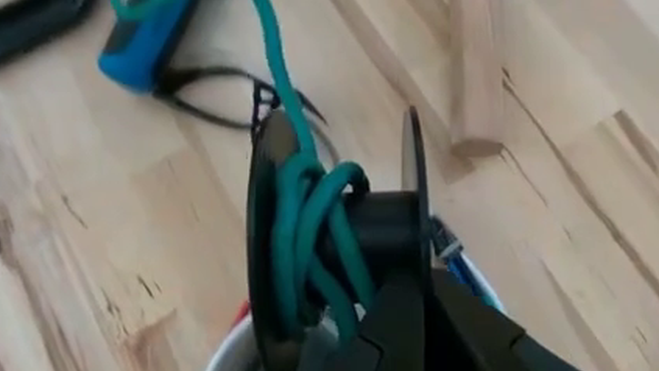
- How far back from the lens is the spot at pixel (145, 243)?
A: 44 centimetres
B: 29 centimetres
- B
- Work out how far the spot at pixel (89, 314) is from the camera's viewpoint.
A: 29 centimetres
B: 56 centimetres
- A
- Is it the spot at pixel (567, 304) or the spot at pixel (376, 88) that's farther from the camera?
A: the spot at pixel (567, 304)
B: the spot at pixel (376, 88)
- B
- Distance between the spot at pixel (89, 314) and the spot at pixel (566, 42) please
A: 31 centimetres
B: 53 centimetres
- A
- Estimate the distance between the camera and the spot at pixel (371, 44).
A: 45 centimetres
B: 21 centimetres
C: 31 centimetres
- C
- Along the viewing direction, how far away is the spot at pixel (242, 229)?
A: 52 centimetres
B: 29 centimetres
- B
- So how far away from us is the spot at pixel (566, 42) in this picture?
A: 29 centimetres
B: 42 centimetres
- A
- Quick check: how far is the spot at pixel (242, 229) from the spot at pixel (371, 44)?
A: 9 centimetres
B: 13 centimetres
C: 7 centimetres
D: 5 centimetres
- B
